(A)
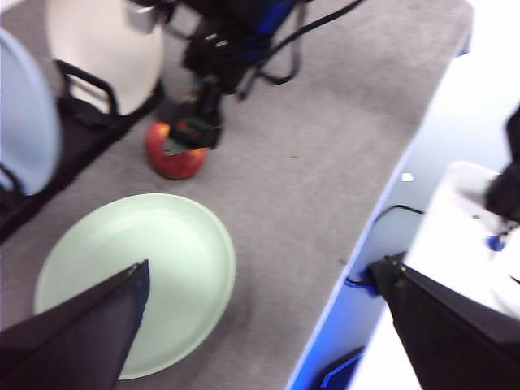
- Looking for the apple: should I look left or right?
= left
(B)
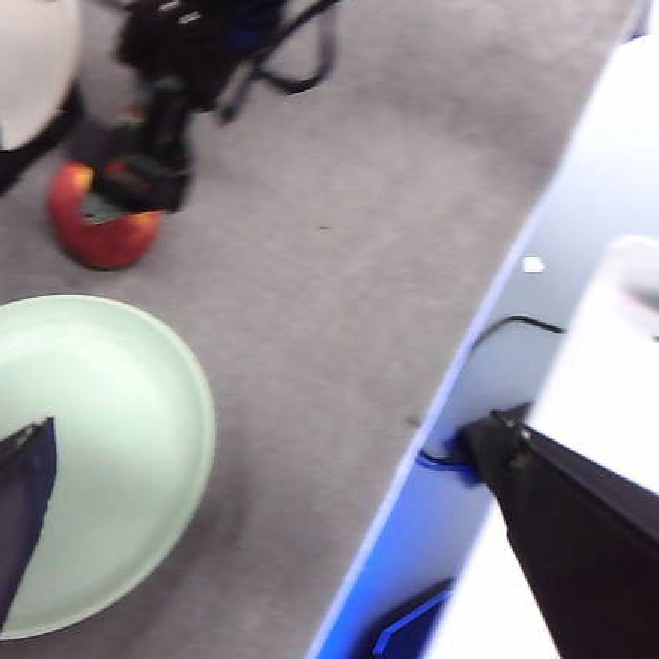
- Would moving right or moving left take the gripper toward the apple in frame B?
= left
